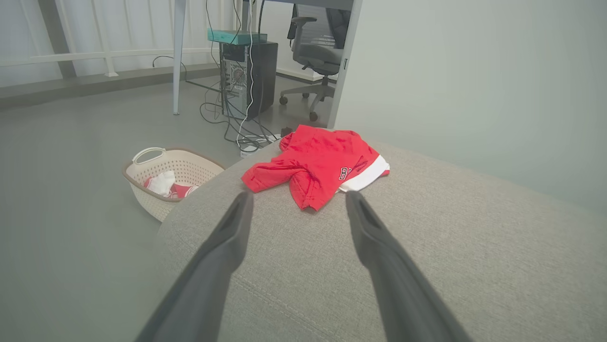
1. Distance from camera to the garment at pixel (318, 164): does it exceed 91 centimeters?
no
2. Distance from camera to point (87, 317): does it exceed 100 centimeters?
no
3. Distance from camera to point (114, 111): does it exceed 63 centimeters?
yes
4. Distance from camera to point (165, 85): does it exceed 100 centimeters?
yes
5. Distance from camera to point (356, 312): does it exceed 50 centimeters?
no
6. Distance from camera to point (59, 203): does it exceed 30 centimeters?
yes
